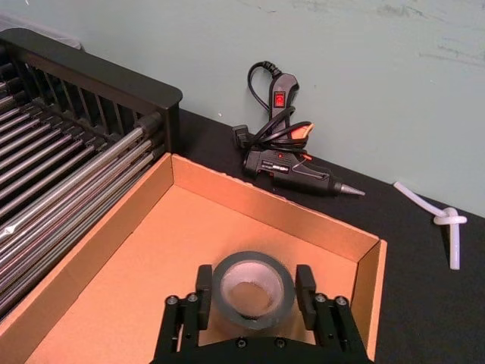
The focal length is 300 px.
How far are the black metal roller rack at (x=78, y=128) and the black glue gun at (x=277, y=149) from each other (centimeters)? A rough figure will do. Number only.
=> 22
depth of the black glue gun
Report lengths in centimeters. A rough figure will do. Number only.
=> 30
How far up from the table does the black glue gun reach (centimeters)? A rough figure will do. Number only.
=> 9
